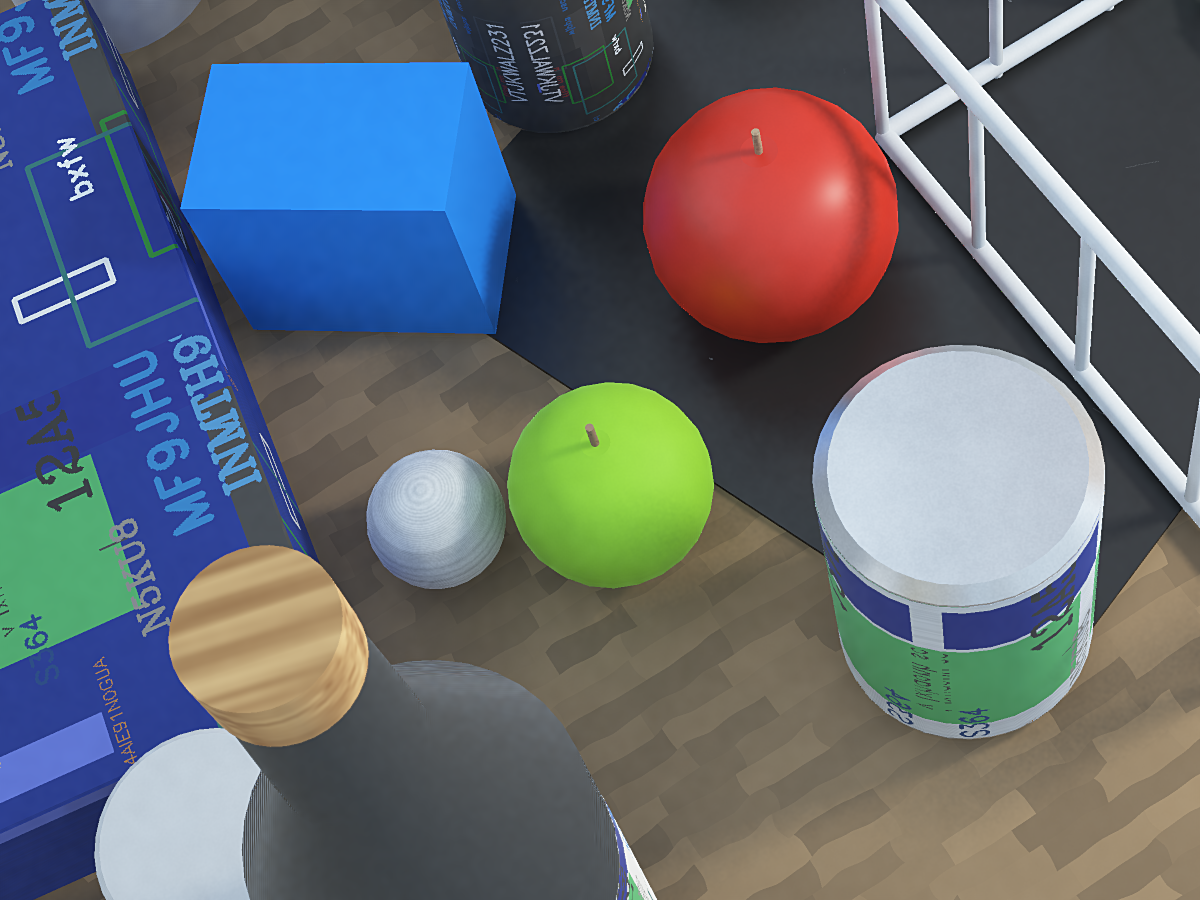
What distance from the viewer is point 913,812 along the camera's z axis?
654 millimetres

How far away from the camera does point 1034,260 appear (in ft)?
2.379

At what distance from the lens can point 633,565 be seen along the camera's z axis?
663 mm

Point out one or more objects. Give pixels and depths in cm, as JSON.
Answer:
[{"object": "ball", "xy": [436, 519], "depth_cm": 67.5}, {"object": "block", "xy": [352, 196], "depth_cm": 68.6}]

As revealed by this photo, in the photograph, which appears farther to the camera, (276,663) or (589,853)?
(589,853)

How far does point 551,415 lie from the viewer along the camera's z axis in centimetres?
66.9

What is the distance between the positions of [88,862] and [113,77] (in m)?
0.258

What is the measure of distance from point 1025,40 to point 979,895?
287 mm

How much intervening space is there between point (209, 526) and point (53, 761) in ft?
0.267

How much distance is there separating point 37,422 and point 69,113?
0.376 ft

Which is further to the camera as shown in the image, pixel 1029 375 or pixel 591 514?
pixel 591 514

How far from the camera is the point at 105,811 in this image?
23.18 inches

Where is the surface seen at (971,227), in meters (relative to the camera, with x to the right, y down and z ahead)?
(0.117, -0.070, 0.714)

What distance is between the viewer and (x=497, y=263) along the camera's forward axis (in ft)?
2.444

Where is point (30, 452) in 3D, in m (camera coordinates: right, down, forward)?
(-0.174, 0.001, 0.693)

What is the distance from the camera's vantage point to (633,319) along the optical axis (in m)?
0.740

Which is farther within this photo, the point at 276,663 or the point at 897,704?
the point at 897,704

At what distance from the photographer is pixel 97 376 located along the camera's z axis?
0.701 metres
